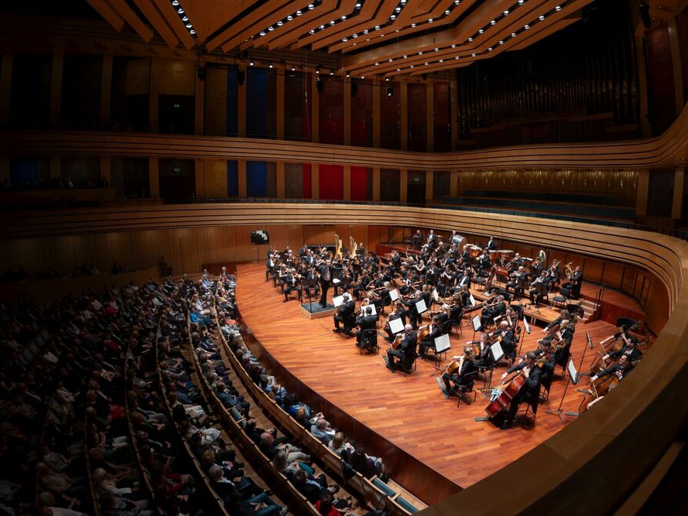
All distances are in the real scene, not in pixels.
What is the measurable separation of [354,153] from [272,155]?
12.1 feet

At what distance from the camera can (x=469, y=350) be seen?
678 cm

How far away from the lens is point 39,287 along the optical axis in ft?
40.1

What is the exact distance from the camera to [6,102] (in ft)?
52.5

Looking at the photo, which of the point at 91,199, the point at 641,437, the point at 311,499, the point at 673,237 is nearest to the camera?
the point at 641,437

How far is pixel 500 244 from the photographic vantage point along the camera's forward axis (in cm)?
1673

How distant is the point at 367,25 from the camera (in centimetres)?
1256

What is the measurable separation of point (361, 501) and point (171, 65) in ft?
58.3

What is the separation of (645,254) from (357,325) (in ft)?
22.4

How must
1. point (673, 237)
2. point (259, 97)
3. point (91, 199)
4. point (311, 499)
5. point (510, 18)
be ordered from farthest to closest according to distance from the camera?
point (259, 97), point (91, 199), point (510, 18), point (673, 237), point (311, 499)

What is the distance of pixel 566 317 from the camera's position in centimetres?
787

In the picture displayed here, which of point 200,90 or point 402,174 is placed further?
point 402,174

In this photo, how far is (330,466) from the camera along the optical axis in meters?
5.96

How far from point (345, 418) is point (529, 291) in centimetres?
662

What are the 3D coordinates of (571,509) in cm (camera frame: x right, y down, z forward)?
(36, 40, 73)

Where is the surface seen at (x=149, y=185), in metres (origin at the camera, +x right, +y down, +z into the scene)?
(-7.46, -2.79, 17.59)

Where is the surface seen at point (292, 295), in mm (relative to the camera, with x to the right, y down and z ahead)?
(-1464, 1085, 13142)

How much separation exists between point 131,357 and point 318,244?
1236cm

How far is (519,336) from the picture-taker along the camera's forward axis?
9.07 m

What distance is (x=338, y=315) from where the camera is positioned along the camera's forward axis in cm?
968

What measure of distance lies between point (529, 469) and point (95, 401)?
6547 mm

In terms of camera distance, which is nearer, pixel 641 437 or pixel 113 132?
pixel 641 437

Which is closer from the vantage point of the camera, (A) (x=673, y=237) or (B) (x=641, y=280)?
(A) (x=673, y=237)
